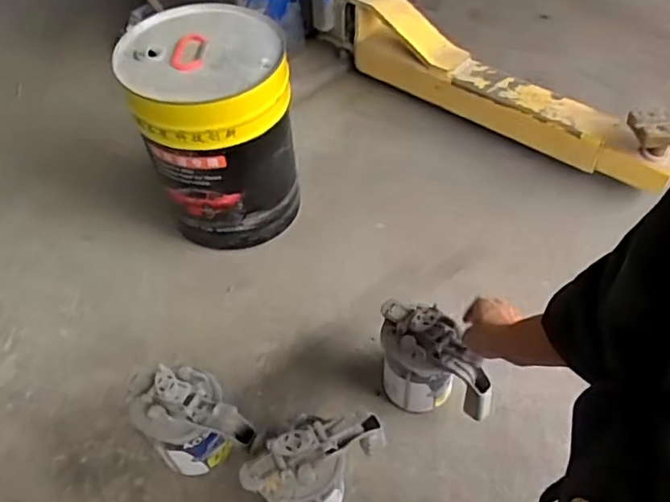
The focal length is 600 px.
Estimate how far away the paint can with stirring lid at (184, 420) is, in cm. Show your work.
Edge pixels: (149, 374), (224, 460)
True span ≈ 15.7 cm
Span in the image = sqrt((224 - 149)^2 + (460 - 374)^2) = 114 px
Depth = focal length * true span / span in the image = 600 * 15.7 / 114 = 82.6 cm
